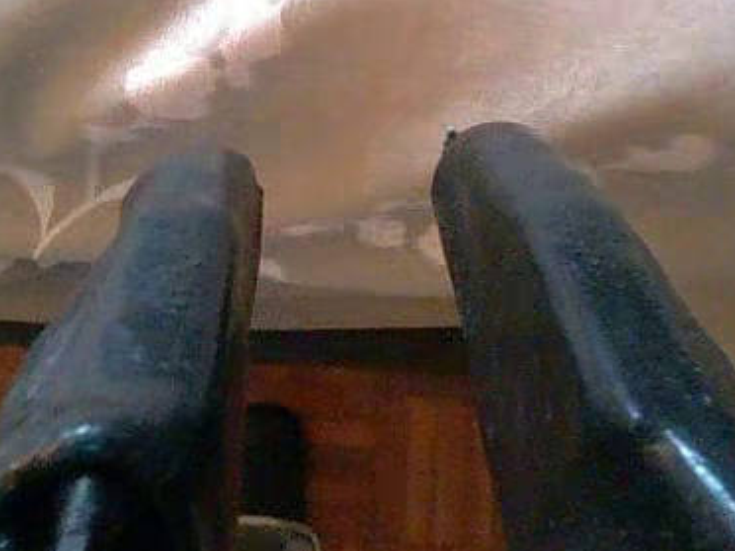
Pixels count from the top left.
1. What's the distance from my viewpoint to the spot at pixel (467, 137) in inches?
3.8 inches or so.
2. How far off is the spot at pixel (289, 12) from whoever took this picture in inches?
5.7 inches or so.
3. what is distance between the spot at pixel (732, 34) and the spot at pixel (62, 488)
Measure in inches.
Roughly 5.9 inches in a straight line.
